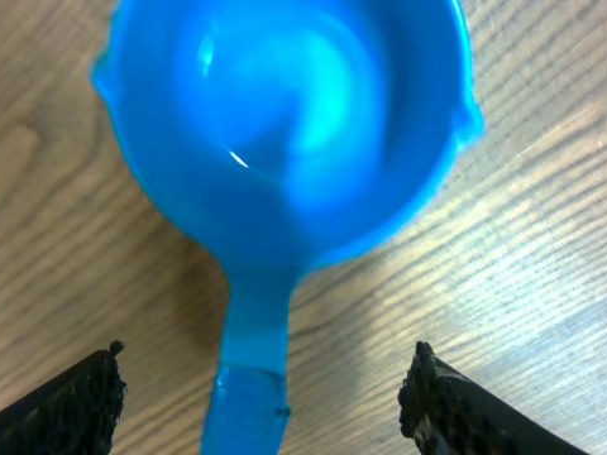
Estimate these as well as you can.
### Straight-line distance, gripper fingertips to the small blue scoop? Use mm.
84

